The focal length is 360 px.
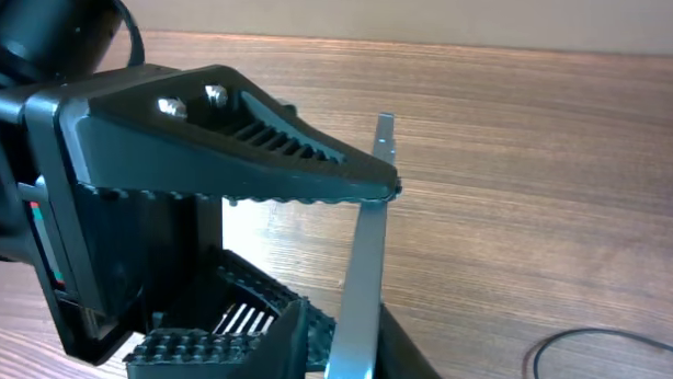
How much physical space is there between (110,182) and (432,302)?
0.381m

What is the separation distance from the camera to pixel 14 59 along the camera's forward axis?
0.476 feet

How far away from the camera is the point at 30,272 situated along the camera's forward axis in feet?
1.563

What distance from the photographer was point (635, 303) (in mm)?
383

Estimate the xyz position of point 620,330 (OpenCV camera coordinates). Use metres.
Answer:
(0.303, 0.150, 0.375)

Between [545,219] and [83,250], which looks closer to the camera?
[83,250]

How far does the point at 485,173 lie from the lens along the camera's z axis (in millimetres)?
460

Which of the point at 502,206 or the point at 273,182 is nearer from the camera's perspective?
the point at 273,182

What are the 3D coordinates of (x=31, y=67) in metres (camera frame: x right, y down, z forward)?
(-0.129, -0.052, 0.149)

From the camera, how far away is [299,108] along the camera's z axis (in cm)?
53.1

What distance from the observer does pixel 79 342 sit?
0.126 m

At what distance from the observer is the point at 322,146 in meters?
0.114

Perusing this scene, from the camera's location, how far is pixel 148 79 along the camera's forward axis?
105 mm

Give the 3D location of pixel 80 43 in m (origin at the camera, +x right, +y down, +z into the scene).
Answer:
(-0.119, -0.068, 0.164)

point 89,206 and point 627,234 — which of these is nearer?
point 89,206

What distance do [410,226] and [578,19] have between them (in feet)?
1.193

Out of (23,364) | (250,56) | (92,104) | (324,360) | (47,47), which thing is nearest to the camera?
(92,104)

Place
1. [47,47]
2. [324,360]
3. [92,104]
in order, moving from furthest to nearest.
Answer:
1. [47,47]
2. [324,360]
3. [92,104]

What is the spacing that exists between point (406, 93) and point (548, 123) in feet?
0.647

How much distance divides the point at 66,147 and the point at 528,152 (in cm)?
49.5

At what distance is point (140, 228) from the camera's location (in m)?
0.118

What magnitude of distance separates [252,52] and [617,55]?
21.74 inches

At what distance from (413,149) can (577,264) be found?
0.773 feet
